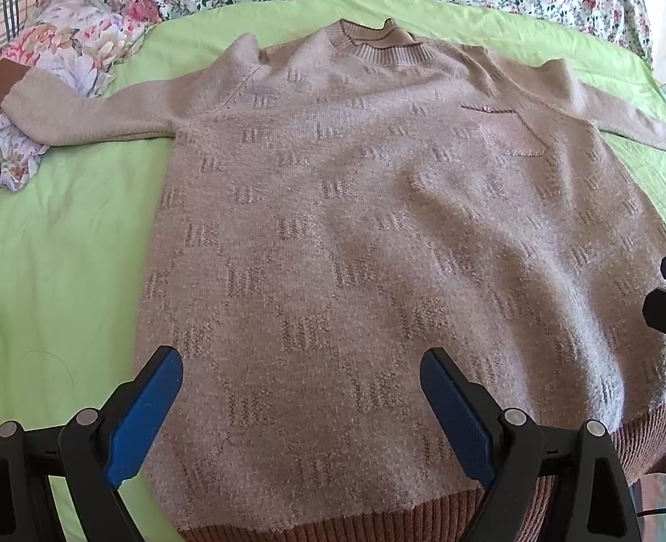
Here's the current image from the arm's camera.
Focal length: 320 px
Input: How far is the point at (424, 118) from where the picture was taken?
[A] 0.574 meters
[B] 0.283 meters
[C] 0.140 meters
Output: [B] 0.283 meters
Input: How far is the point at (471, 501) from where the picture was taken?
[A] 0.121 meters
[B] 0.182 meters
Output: [A] 0.121 meters
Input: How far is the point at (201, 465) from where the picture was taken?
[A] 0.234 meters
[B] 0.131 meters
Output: [B] 0.131 meters
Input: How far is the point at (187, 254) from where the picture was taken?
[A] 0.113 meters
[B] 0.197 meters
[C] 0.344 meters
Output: [B] 0.197 meters
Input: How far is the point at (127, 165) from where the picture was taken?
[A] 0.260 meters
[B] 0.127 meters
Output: [A] 0.260 meters
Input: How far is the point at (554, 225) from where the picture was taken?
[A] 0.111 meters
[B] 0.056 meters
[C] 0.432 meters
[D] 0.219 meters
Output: [D] 0.219 meters
